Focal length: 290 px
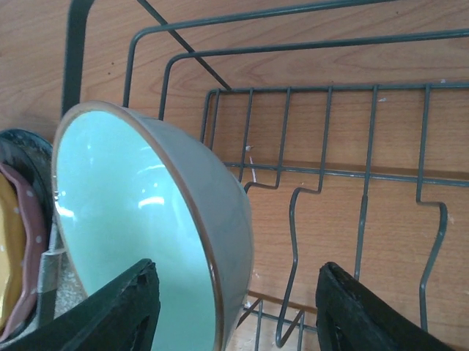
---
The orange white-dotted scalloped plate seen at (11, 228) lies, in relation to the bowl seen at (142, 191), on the left side of it in the image.
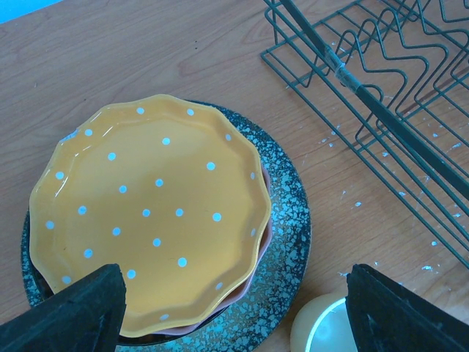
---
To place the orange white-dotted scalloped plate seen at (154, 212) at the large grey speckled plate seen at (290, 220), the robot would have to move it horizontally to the right in the image.
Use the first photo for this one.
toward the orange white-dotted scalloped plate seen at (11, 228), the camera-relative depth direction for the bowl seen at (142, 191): farther
